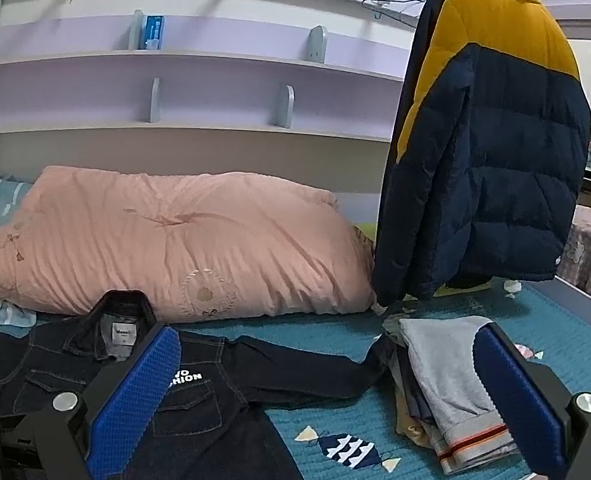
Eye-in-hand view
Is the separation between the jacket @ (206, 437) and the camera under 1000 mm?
yes
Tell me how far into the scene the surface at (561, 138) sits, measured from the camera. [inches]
The surface at (561, 138) sits about 32.0 in away.
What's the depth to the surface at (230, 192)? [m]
The depth is 1.076 m.
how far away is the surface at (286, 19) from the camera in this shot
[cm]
The camera is 136.4 cm from the surface at (286, 19).
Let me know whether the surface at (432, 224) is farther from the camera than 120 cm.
no
